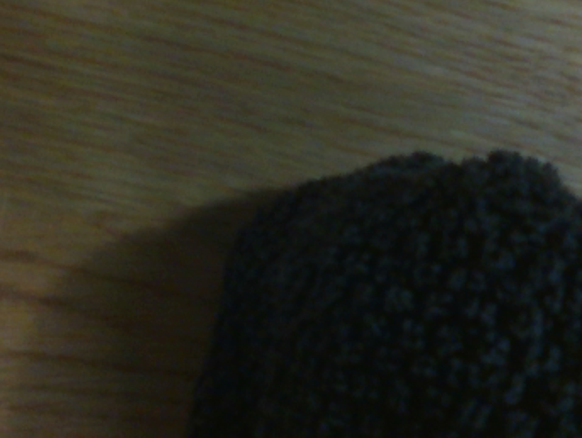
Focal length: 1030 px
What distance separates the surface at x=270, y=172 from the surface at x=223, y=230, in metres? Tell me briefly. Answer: My estimate is 0.015 meters.
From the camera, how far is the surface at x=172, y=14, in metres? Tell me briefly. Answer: It's roughly 0.205 meters from the lens.
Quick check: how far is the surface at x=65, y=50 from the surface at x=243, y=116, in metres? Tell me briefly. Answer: Best guess: 0.038 meters.
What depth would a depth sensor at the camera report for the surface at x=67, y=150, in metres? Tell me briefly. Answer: Depth: 0.197 meters.
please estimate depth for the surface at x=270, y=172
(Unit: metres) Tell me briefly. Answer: Maybe 0.203 meters.
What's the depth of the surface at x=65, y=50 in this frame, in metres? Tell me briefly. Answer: Close to 0.200 meters.
